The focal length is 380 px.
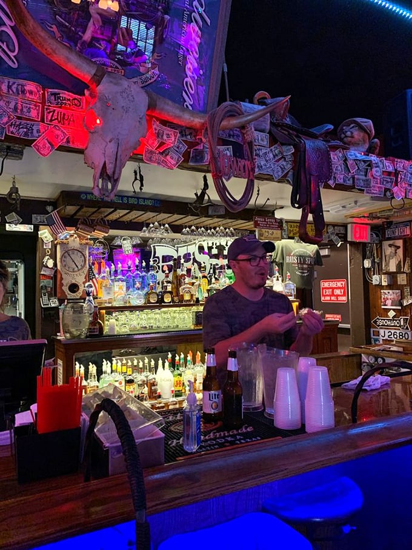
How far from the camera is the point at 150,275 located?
5137 millimetres

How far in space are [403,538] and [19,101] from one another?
290 cm

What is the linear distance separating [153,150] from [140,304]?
2403 millimetres

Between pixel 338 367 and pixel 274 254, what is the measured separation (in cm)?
246

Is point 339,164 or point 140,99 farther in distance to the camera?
point 339,164

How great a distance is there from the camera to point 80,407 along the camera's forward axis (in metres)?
1.26

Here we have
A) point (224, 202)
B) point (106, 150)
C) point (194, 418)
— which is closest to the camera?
point (194, 418)

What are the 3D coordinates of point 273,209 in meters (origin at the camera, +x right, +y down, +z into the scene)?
(1.00, -0.97, 5.71)

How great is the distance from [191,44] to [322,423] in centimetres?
277

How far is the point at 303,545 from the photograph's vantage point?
118 centimetres

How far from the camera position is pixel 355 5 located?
15.9 feet

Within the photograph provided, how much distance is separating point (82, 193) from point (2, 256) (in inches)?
68.9

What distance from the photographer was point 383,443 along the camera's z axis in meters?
1.31

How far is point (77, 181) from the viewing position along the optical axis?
163 inches

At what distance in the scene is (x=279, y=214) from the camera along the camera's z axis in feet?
20.6

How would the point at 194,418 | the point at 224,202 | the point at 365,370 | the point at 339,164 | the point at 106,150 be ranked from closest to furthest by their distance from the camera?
1. the point at 194,418
2. the point at 106,150
3. the point at 224,202
4. the point at 339,164
5. the point at 365,370

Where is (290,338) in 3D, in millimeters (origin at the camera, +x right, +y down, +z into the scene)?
(583, 439, 2650)

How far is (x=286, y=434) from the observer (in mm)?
1505

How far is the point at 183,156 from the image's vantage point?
2.74 m

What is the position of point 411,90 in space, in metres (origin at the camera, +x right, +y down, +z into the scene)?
(2.24, -2.01, 4.19)

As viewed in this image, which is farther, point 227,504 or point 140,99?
point 140,99

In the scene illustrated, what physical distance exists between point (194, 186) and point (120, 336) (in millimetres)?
1904
